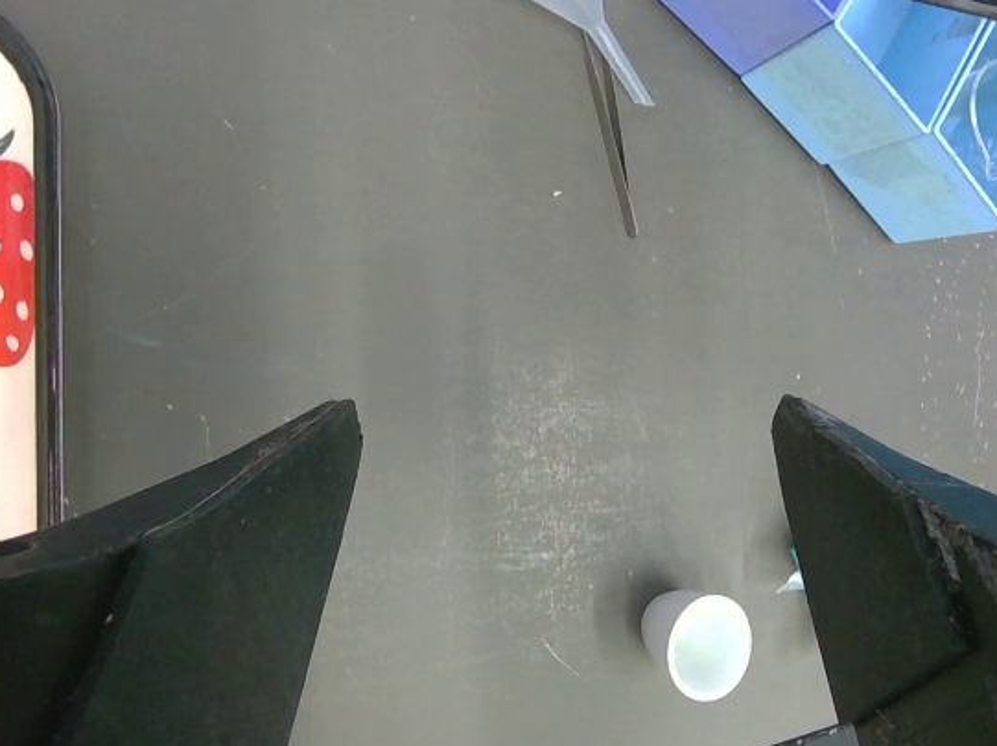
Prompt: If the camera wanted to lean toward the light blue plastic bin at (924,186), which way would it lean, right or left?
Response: right

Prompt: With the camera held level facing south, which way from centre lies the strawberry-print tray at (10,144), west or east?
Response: east

